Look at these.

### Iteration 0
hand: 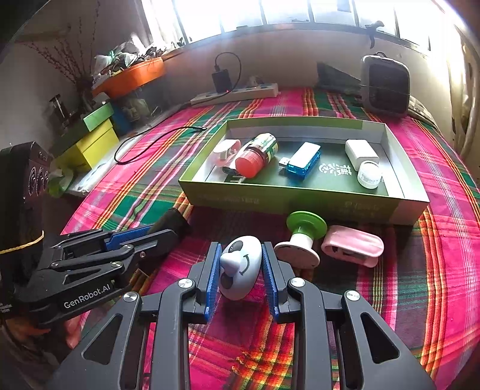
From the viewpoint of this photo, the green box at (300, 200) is 0.144 m away.

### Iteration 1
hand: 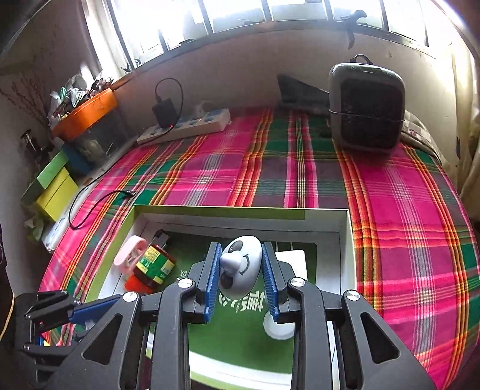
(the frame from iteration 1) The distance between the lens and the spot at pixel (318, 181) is 0.213 m.

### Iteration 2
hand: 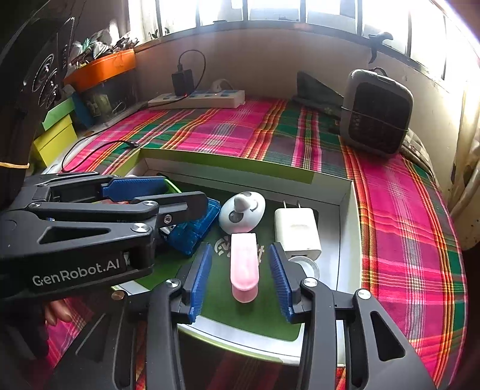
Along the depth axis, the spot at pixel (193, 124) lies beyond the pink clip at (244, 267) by 0.197 m.
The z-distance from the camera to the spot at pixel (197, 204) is 0.117 m.
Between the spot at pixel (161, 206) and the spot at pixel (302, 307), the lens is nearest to the spot at pixel (302, 307).
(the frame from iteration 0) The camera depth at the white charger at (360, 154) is 0.168 m.
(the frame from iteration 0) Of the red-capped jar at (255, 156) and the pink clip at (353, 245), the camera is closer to the pink clip.
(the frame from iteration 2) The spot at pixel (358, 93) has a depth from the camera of 0.189 m.
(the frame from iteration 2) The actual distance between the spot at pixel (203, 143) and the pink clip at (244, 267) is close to 0.207 m.
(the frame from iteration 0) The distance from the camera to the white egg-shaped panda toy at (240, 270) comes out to 0.105 m.
